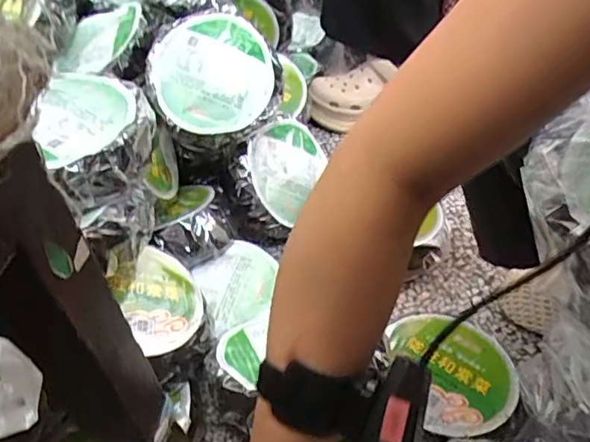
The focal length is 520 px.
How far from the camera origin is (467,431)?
48.7 centimetres

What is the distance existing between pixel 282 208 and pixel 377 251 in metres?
0.43

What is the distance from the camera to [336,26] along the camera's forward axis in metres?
0.93

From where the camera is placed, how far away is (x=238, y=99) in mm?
649

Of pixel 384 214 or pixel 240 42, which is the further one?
pixel 240 42

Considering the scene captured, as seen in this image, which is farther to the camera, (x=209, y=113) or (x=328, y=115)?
(x=328, y=115)

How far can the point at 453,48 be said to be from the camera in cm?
26.8

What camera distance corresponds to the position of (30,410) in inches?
5.75

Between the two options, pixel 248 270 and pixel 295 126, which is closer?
pixel 248 270

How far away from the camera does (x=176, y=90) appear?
24.91 inches

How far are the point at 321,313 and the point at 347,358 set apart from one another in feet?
0.12

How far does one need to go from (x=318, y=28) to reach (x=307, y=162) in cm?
55.1

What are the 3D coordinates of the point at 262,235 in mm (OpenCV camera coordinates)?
(-46, 21, 731)

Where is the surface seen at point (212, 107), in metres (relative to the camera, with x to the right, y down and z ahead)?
(-0.102, -0.140, 0.643)

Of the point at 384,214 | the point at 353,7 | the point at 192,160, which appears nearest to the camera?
the point at 384,214

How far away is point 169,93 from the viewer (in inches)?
24.35

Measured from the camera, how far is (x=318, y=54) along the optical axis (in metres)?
1.13

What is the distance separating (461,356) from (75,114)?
1.466 ft

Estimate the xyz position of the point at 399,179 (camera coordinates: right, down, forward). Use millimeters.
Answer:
(55, -22, 281)

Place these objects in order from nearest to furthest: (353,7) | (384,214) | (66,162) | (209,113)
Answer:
1. (384,214)
2. (66,162)
3. (209,113)
4. (353,7)

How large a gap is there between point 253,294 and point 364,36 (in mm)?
580

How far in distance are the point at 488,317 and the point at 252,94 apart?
402 mm

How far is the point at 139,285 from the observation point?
51.0 cm
